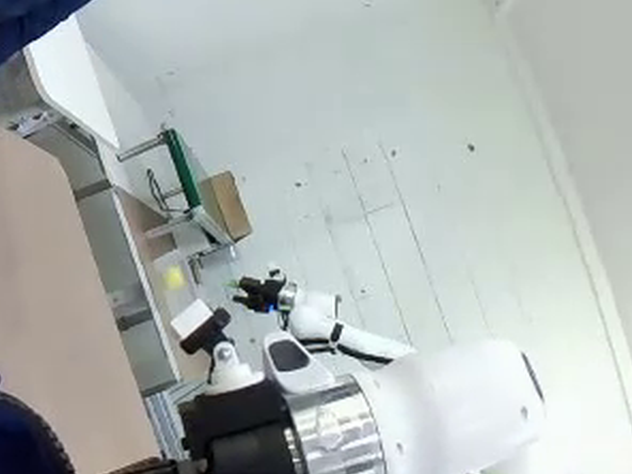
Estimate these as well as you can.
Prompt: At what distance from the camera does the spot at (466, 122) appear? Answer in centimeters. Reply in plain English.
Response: Seen from the camera, the spot at (466, 122) lies at a depth of 345.1cm.

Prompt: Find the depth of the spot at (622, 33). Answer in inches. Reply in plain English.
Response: The spot at (622, 33) lies at roughly 103.2in from the camera.

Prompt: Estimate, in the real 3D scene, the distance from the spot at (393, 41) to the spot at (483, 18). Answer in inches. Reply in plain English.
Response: The Euclidean distance from the spot at (393, 41) to the spot at (483, 18) measures 17.8in.

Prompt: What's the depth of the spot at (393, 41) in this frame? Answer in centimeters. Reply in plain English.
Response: From the lens, the spot at (393, 41) is about 350.8cm away.

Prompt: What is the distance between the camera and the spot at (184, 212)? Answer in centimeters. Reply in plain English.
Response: The spot at (184, 212) sits 227.2cm from the camera.

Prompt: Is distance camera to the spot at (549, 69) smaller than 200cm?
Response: no

